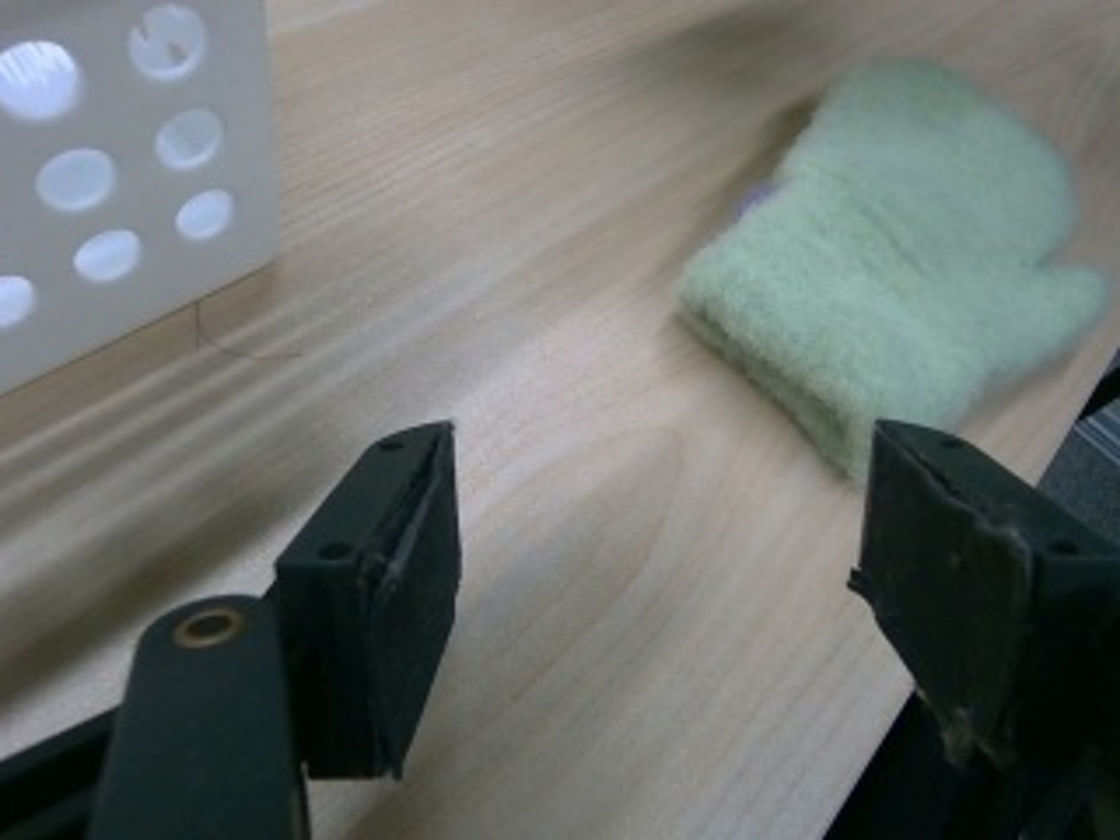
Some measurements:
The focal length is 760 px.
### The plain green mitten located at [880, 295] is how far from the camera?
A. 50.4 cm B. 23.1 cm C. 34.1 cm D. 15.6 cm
D

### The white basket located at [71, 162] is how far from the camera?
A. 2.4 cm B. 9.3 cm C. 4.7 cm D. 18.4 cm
B

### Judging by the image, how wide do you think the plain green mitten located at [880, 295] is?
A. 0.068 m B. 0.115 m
A

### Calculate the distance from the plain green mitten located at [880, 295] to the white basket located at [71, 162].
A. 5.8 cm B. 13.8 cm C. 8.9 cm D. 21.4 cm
B

